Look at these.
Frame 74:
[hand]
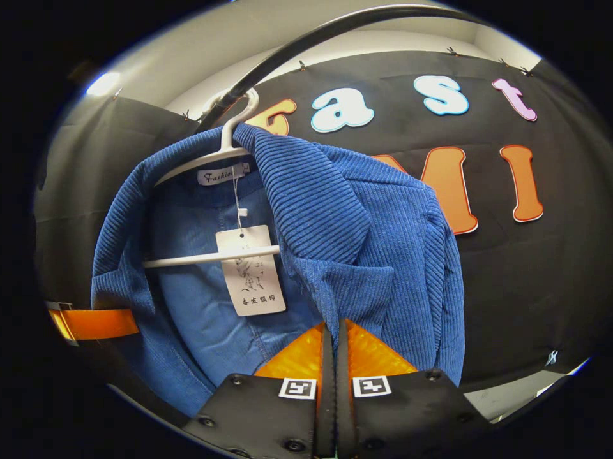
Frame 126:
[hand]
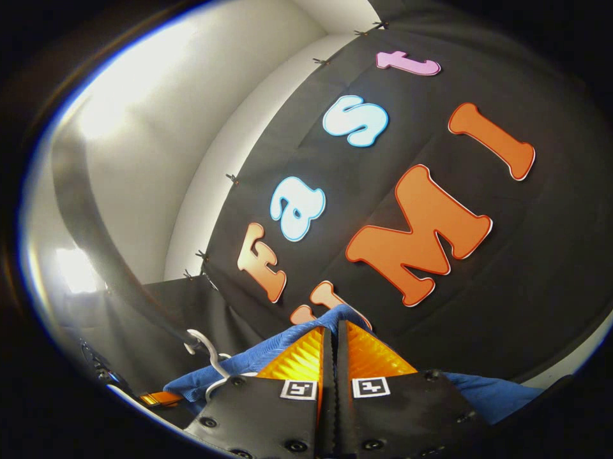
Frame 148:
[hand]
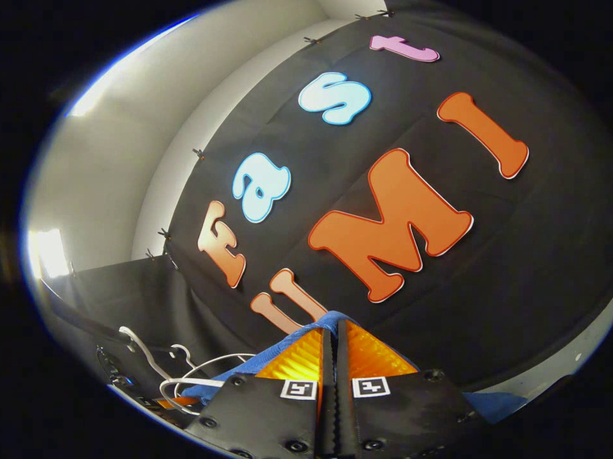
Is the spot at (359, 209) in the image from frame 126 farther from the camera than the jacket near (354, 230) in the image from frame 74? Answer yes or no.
yes
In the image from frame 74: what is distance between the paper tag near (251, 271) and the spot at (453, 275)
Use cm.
20.3cm
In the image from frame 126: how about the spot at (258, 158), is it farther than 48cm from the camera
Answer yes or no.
yes
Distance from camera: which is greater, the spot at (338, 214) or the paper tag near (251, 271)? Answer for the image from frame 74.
the paper tag near (251, 271)
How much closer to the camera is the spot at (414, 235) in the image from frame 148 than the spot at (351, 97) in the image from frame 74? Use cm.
16.0cm
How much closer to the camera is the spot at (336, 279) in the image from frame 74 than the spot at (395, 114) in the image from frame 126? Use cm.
37.8cm
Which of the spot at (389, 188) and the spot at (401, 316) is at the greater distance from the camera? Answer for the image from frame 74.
the spot at (389, 188)
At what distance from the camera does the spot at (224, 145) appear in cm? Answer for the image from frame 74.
17.1cm
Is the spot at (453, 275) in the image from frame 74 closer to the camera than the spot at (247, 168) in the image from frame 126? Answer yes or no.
yes
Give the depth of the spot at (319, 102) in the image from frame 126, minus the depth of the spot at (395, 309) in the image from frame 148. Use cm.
20.1cm
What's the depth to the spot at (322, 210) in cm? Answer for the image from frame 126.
70.3cm
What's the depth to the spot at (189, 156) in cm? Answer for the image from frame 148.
93.7cm
